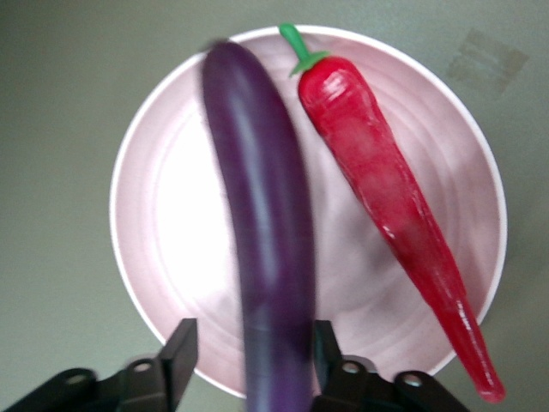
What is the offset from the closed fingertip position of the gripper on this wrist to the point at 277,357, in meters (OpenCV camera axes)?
(0.010, 0.004, -0.017)

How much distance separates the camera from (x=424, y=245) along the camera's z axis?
14.9 centimetres

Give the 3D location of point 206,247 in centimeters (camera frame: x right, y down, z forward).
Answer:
(-4.2, 2.3, 19.9)

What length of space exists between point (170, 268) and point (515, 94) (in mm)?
203

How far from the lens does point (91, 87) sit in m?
0.200

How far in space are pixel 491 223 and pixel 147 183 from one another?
17.6 centimetres

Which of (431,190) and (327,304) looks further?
(327,304)

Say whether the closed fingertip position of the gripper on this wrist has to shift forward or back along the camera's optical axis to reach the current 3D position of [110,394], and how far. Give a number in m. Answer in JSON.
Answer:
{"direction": "back", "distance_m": 0.058}

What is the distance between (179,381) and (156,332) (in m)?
0.068

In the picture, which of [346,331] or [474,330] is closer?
[474,330]

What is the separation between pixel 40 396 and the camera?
0.097 m

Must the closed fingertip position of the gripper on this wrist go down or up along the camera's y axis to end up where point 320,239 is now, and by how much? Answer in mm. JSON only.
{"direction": "up", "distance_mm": 45}

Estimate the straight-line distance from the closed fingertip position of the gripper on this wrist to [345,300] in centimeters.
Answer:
5.7

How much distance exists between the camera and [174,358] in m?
0.125

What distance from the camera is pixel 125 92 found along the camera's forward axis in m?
0.196

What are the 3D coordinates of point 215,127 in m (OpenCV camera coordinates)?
(-0.027, -0.036, 0.146)

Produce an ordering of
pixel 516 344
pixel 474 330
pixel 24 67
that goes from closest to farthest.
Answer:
pixel 474 330 < pixel 516 344 < pixel 24 67

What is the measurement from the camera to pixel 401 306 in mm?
181

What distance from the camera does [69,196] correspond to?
0.720 ft

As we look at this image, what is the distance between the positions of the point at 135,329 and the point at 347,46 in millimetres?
219

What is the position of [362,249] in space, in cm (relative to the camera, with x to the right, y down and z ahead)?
(4.7, 2.2, 18.2)

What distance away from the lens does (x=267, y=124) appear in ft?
0.461

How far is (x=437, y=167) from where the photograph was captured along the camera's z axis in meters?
0.156

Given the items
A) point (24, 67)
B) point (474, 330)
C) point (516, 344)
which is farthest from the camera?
point (24, 67)

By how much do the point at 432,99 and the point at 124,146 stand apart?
15.1cm

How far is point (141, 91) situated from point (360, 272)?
164 mm
